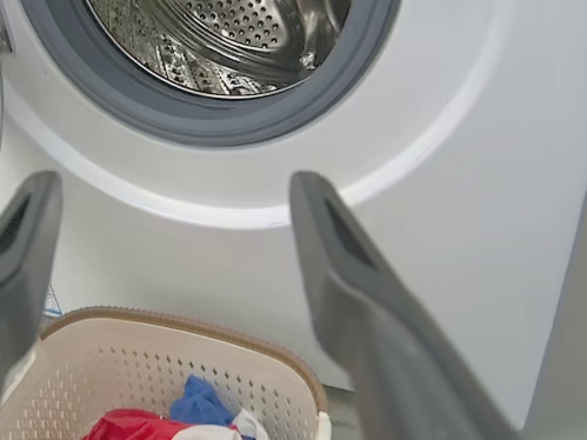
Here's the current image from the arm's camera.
Q1. Guess how far the spot at (182, 258) is from the lens.
A1. 616 millimetres

Q2. Depth of the spot at (68, 417) from the viewer?
A2. 612 millimetres

Q3. Give the depth of the spot at (297, 392) relative to the camera.
A3. 568 millimetres

Q4. What is the distance between the spot at (426, 245) and the spot at (508, 228), measured point to point?
A4. 64 millimetres

